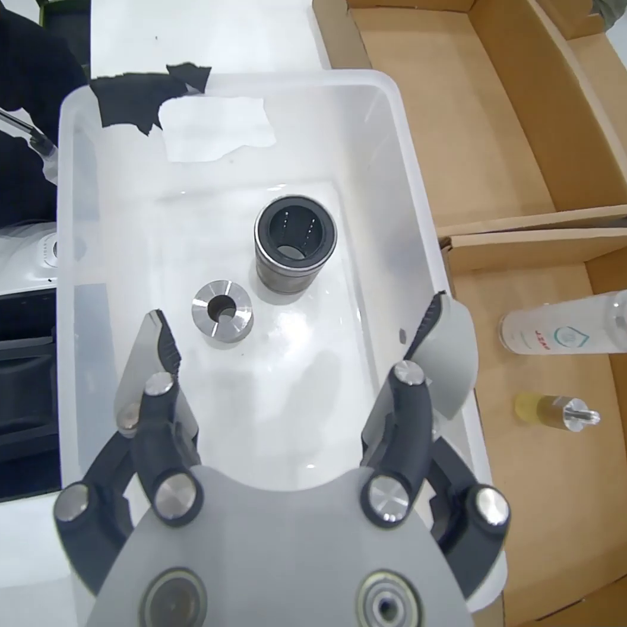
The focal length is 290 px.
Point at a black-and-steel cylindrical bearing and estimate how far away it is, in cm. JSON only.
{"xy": [293, 243], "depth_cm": 21.8}
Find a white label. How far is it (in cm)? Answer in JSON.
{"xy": [215, 126], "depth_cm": 18.7}
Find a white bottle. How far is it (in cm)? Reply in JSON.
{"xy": [582, 324], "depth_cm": 17.3}
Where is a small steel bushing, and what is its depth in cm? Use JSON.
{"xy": [221, 309], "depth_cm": 19.3}
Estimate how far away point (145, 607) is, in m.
0.042
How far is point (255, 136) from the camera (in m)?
0.202
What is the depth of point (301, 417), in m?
0.223
